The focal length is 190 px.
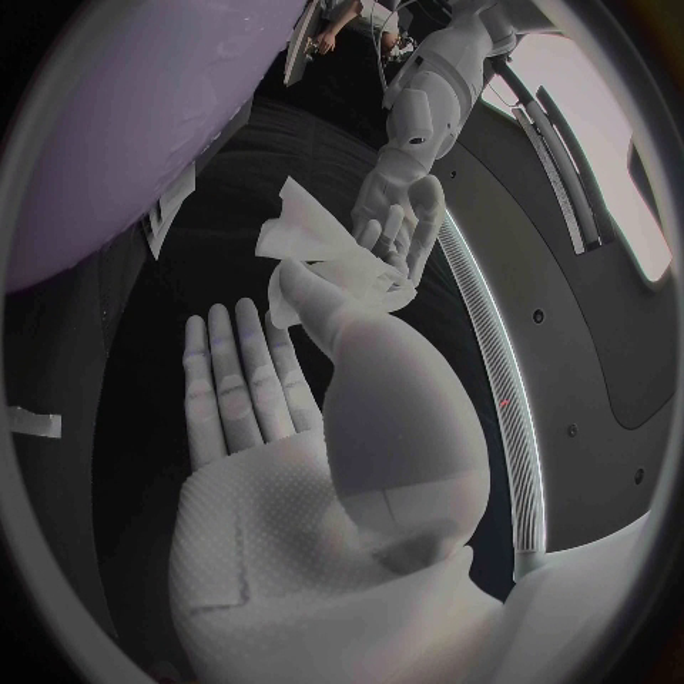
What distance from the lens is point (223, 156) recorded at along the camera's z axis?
73.6 cm

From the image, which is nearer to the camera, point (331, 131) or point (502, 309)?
point (502, 309)

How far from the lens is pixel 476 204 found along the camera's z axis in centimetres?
125.2

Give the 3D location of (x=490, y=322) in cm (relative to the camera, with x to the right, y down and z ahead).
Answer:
(117.1, -11.0, 118.4)

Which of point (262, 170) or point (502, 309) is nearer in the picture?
point (262, 170)

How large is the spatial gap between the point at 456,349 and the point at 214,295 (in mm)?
1230

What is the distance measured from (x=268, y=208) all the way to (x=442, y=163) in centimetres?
196.8

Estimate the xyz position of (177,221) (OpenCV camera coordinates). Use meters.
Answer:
(-0.580, -0.348, 0.506)

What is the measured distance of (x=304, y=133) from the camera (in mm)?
1272

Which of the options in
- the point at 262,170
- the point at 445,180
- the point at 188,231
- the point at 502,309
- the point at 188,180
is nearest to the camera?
the point at 188,180

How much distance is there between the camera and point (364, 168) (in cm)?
146.7

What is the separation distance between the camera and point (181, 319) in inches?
16.57

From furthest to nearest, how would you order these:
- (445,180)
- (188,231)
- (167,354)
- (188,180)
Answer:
(445,180), (188,231), (167,354), (188,180)

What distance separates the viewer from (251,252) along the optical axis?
0.603 meters

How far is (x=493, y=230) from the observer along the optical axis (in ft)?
3.707

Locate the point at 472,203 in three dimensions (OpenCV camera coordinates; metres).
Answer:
(1.202, -0.979, 1.289)

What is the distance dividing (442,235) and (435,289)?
2.441 feet

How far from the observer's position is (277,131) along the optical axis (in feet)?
3.566

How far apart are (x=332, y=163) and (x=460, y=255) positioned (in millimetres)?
1233

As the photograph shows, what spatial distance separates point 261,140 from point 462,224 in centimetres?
171.2

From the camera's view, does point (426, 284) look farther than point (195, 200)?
Yes

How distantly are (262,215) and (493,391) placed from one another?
1.669 metres

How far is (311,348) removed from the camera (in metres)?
0.575
